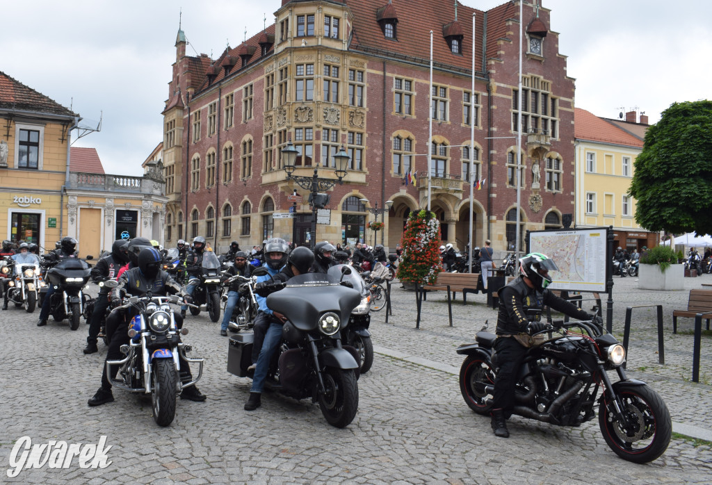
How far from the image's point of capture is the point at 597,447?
4.99 m

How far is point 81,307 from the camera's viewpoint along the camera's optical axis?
11.5 m

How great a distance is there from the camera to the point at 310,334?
213 inches

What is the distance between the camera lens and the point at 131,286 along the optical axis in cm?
629

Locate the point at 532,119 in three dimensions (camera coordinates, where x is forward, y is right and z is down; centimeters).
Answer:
(4291, 1252, -877)

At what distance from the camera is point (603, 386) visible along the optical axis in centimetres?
479

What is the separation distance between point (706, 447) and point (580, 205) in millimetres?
47458

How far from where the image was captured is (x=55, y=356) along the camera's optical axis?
859 cm

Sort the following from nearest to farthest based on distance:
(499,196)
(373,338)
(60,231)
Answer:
(373,338) → (60,231) → (499,196)

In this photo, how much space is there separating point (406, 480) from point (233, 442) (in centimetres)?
153

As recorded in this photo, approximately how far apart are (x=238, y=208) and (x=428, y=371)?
113ft

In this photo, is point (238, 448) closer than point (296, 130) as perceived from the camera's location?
Yes

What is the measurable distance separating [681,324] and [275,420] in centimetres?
1080

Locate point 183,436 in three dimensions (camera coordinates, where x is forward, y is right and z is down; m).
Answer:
(5.02, -1.44, 1.61)

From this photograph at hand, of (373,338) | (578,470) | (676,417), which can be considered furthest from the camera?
(373,338)

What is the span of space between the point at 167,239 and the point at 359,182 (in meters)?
24.6

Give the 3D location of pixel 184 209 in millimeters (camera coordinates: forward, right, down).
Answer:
(49719, -14107, -2718)

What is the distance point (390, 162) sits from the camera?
122ft

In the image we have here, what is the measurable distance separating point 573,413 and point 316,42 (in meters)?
32.6

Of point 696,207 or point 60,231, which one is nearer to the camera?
point 696,207

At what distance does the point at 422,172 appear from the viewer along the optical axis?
38.3 metres

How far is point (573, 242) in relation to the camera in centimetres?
1220
